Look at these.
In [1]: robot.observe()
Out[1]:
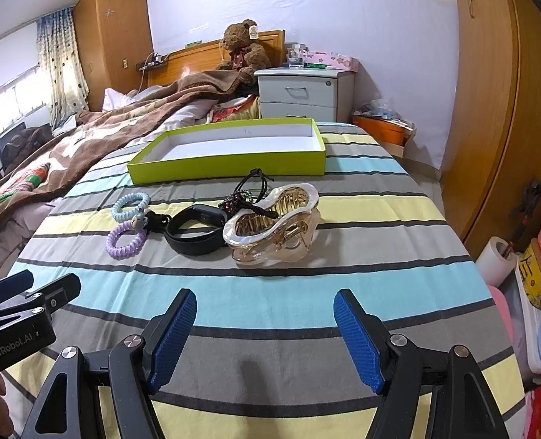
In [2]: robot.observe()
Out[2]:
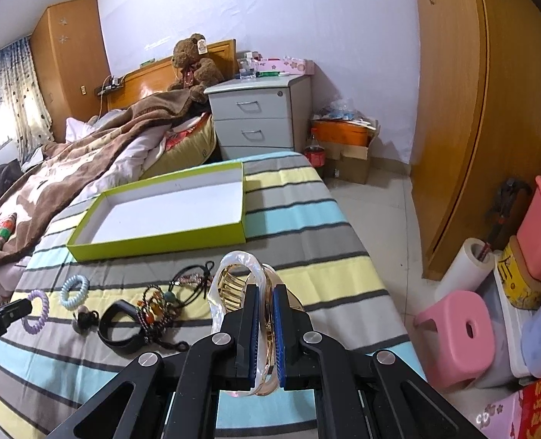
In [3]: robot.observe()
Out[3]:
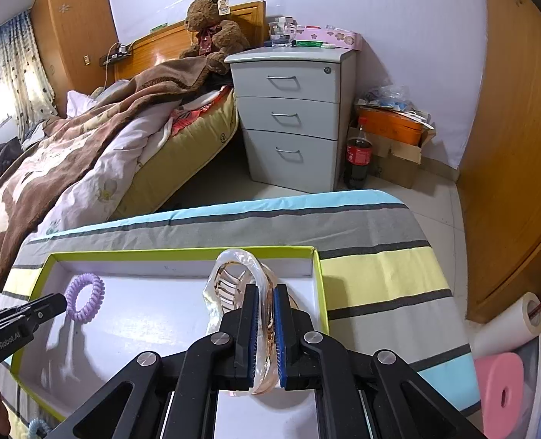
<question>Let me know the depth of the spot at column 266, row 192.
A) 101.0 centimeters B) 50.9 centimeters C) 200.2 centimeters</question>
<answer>A)</answer>
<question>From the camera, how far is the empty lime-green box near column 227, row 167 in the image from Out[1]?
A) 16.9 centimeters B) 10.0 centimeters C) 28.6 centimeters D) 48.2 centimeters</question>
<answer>C)</answer>
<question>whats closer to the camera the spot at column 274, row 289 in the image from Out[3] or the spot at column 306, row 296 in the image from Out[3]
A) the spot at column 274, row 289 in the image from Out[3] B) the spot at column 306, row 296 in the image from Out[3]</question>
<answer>A)</answer>
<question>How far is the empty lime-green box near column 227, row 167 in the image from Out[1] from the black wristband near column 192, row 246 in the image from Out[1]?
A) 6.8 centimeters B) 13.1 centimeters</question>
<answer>B)</answer>
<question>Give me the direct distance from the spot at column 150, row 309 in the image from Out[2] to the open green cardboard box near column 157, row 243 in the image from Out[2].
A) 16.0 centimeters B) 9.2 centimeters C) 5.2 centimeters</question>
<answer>B)</answer>
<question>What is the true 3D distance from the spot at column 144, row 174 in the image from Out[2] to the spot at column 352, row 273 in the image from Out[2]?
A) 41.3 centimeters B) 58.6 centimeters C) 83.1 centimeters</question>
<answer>C)</answer>
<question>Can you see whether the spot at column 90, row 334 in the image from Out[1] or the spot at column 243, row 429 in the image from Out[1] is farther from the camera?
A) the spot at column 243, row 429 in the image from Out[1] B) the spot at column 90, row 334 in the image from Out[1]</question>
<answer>B)</answer>
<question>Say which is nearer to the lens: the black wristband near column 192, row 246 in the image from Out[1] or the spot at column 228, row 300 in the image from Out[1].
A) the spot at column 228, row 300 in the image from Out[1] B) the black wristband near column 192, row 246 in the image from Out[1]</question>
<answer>A)</answer>
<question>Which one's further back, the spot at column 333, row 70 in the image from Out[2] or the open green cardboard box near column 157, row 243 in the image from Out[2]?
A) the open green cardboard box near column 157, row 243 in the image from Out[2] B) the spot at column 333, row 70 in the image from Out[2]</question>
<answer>B)</answer>
